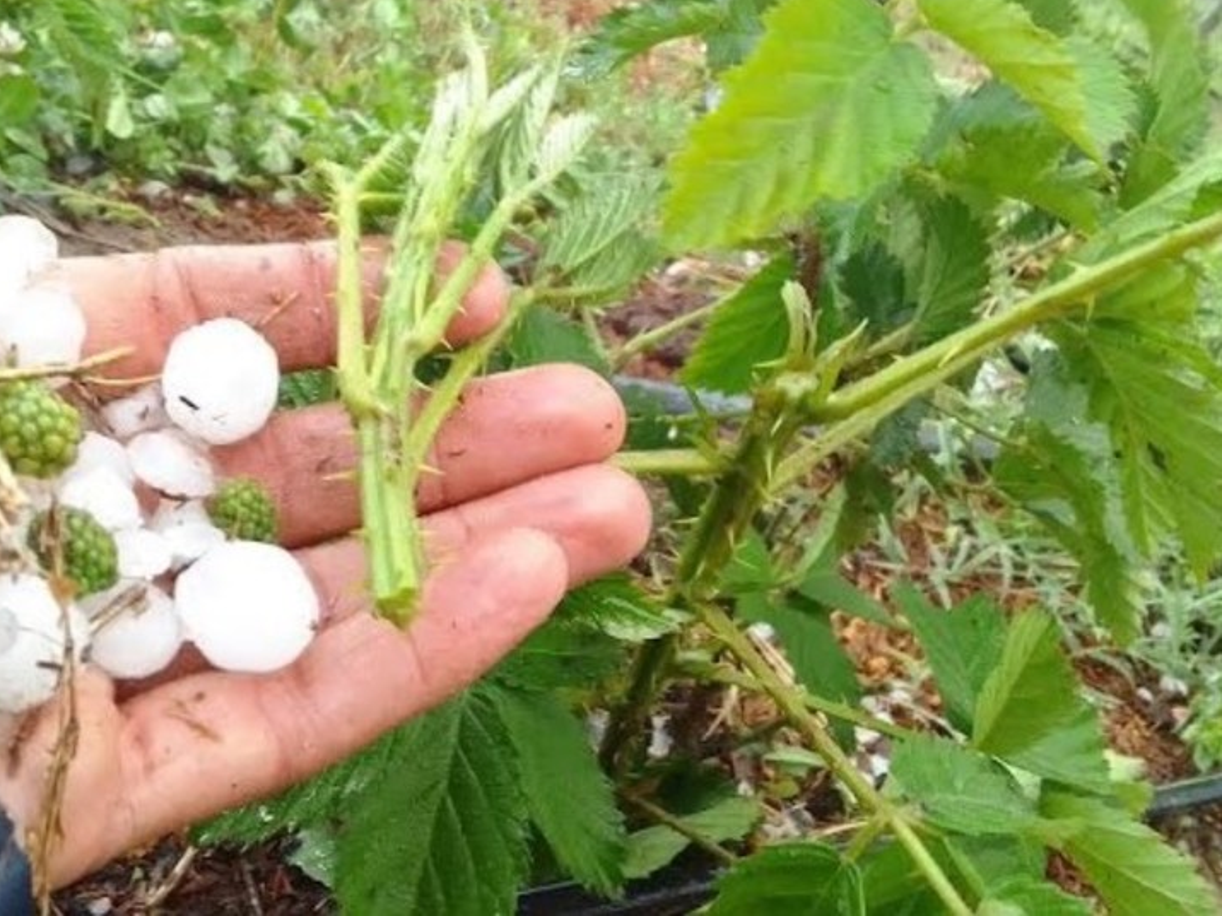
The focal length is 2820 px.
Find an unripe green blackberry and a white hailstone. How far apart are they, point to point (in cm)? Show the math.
Unripe green blackberry: at (31, 426), depth: about 46.5 cm
White hailstone: at (248, 607), depth: about 47.4 cm
Gap in the image plane: about 4.6 cm
Depth gap = 47.4 - 46.5 = 0.9 cm
Straight-line distance = sqrt(gap in the image plane^2 + depth gap^2) = sqrt(4.6^2 + 0.9^2) = 4.7 cm
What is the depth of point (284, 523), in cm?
52.2
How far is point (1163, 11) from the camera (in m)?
0.52
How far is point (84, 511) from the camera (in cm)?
47.5
